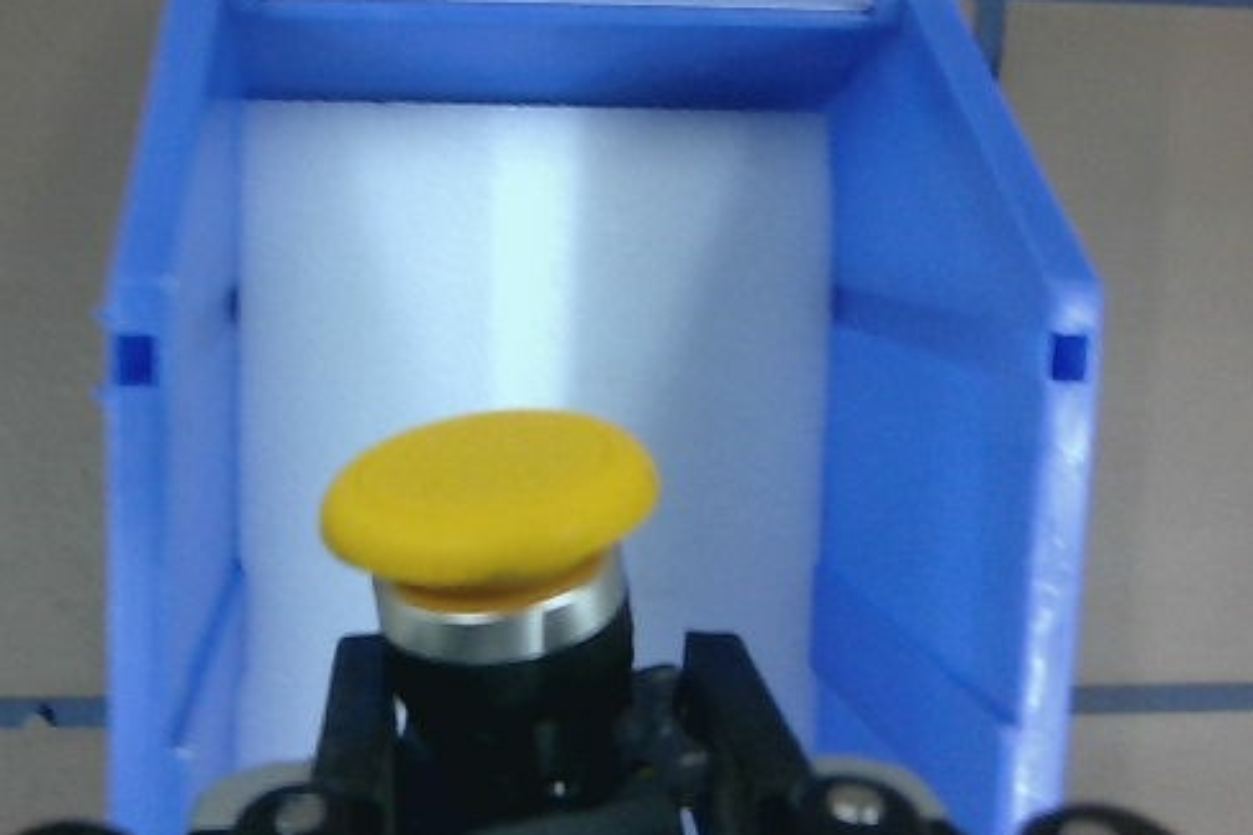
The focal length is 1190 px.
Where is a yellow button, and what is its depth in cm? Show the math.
Location: (501, 502)
Endpoints: (324, 503), (653, 503)
Apparent span = 653 - 324 = 329 px
Actual span ~ 4.1 cm
Distance = focal length * actual span / apparent span = 1190 * 4.1 / 329 = 14.8 cm
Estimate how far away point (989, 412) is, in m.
0.269
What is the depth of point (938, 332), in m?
0.291
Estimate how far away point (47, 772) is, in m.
0.379
